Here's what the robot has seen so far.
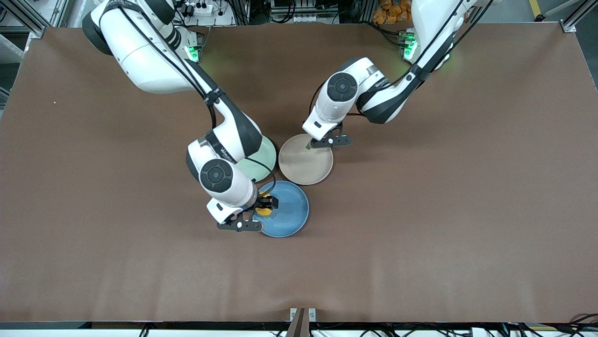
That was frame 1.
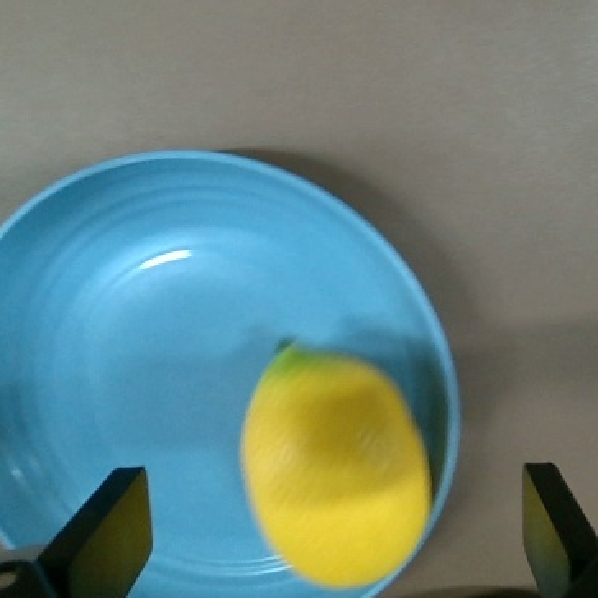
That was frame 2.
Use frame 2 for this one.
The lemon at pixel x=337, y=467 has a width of 62 millimeters.
